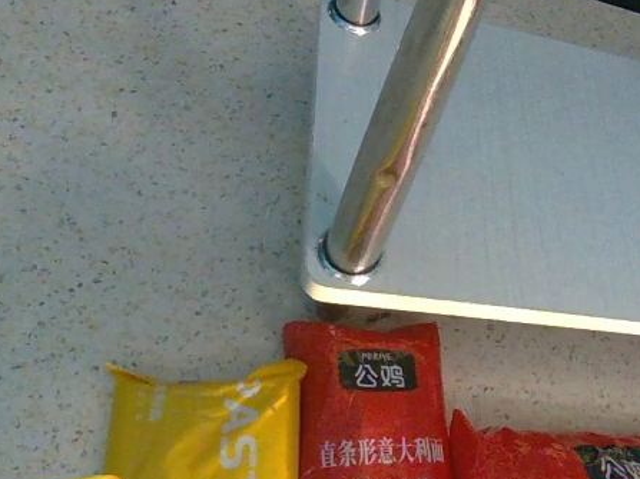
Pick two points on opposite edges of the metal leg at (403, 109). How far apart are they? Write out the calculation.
Actual size ≈ 2.2 cm
Endpoints: (378, 99), (436, 123)
Size in pixels = √((436 - 378)² + (123 - 99)²) = 63 px
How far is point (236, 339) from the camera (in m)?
0.292
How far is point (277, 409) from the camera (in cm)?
25.6
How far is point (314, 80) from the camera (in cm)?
29.7
